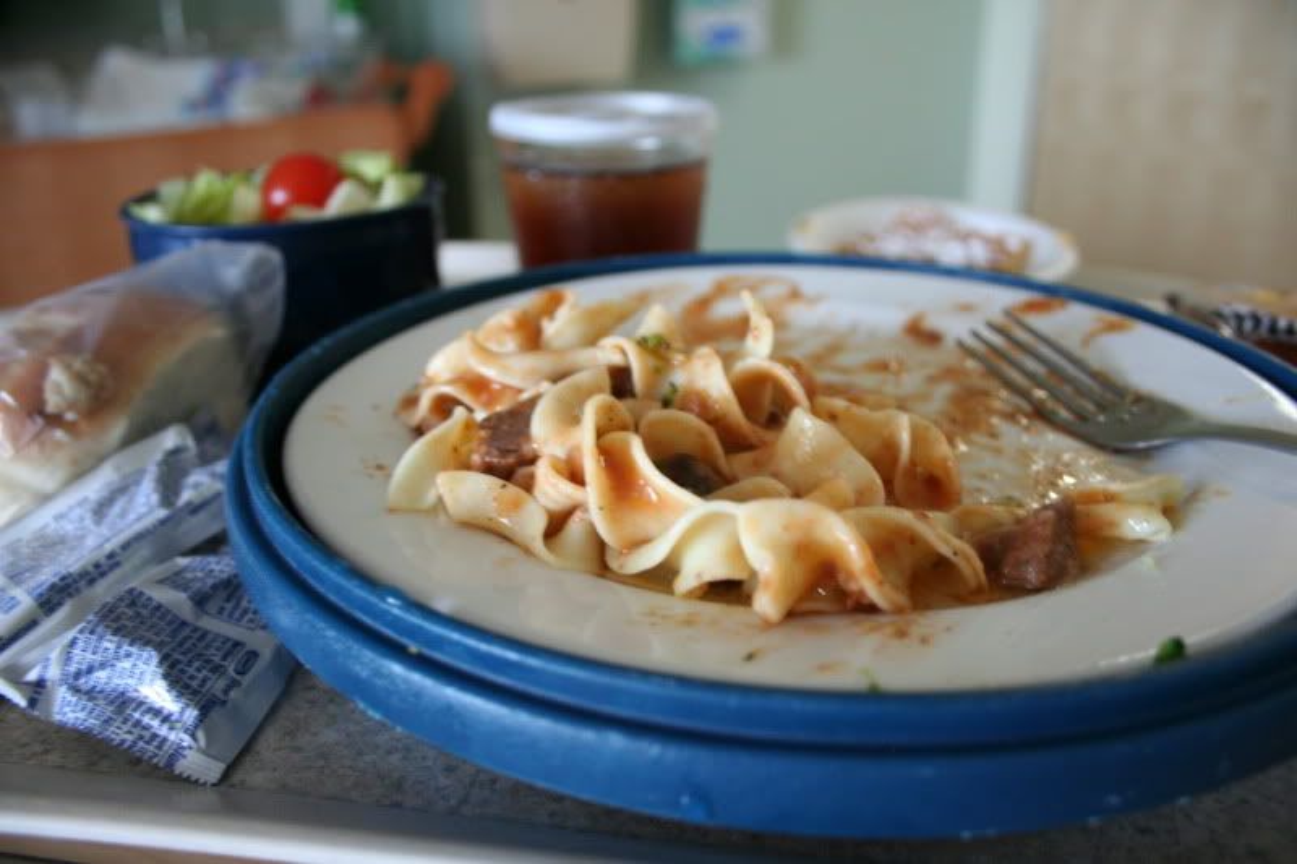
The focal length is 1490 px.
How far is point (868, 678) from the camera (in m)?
0.330
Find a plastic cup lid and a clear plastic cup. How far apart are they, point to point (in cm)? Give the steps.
Plastic cup lid: pixel (602, 119), depth ≈ 58.6 cm
Clear plastic cup: pixel (603, 172), depth ≈ 57.7 cm
Gap across the image ≈ 2.3 cm
Depth gap = 58.6 − 57.7 = 0.9 cm
Straight-line distance = √(gap across the image² + depth gap²) = √(2.3² + 0.9²) = 2.5 cm
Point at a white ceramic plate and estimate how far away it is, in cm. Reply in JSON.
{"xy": [882, 211], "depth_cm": 67.7}
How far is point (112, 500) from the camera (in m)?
0.433
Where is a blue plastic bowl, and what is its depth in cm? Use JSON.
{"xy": [325, 263], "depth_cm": 52.4}
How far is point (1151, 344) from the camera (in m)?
0.463
